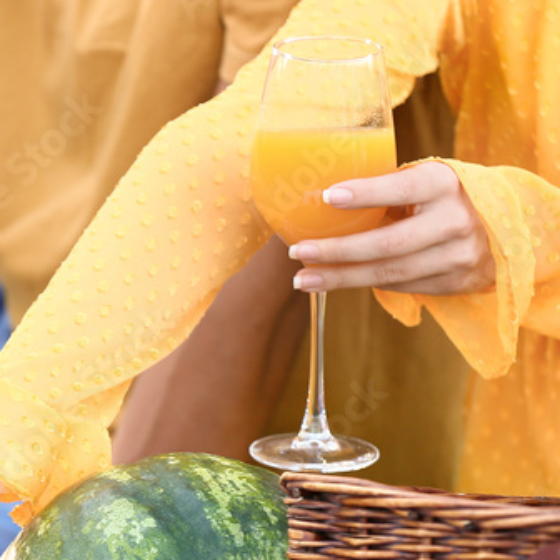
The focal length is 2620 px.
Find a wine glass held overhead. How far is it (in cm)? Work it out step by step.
Pixel: (349, 210)
Edge pixels: (342, 37), (355, 470)
Apparent span = √((355 − 342)² + (470 − 37)²) = 433 px
Actual span ≈ 23.6 cm
Depth = focal length × actual span / apparent span = 2620 × 23.6 / 433 = 142.8 cm
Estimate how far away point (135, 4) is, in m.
1.864
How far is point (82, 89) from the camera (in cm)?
192.5
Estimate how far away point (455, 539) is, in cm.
122.4
